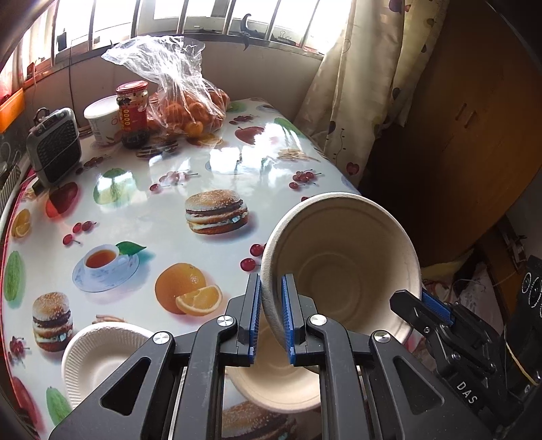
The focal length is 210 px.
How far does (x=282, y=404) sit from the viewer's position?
0.439ft

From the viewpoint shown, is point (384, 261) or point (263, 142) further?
point (263, 142)

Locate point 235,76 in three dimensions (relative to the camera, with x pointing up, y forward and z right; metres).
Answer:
(0.484, 0.533, -0.108)

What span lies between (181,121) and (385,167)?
929 millimetres

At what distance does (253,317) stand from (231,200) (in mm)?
259

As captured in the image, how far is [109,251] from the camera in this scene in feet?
0.720

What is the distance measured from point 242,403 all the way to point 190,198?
11.41 inches

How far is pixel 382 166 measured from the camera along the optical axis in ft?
2.974

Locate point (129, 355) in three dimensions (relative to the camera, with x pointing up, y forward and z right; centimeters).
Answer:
(-13.2, 14.8, -14.5)

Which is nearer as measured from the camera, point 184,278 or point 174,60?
point 184,278

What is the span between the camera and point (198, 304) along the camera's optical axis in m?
0.220

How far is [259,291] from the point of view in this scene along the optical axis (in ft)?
0.349

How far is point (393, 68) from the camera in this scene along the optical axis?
1.259ft

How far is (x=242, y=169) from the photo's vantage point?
374 mm

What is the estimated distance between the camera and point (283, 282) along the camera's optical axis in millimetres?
113

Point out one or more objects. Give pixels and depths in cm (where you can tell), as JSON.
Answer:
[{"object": "big bowl", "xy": [342, 267], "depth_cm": 17.4}, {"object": "small plate", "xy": [98, 352]}, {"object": "table", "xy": [142, 190], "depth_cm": 29.1}]

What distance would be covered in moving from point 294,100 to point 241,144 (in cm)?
43.6
